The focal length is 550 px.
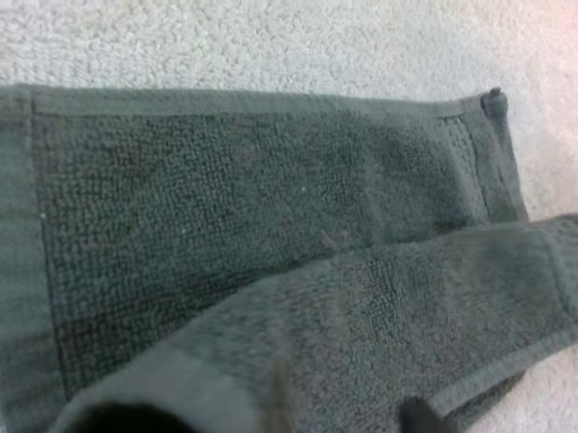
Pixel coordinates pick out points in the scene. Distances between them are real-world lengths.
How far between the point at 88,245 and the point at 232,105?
0.047 meters

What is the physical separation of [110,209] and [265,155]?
0.040 m

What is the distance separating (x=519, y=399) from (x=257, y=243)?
125mm

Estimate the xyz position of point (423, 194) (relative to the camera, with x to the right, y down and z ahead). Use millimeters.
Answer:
(37, -9, 164)

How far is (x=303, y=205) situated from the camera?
135mm

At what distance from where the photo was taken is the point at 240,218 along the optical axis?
0.401 ft

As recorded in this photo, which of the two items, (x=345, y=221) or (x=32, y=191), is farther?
(x=345, y=221)

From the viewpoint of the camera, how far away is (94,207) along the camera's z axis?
0.334ft

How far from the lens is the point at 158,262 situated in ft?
0.356

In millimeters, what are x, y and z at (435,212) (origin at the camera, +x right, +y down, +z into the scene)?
(42, -4, 166)

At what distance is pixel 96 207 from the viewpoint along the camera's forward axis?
10.2 centimetres

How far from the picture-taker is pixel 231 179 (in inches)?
4.82

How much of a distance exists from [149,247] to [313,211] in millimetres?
44

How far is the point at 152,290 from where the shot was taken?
10.6cm

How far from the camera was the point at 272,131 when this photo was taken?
0.132 meters

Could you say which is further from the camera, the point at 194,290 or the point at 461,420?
the point at 461,420

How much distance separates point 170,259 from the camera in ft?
0.362

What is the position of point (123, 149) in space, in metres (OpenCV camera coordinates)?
(-0.034, -0.015, 0.107)

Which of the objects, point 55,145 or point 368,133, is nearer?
point 55,145

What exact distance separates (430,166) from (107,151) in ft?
0.326
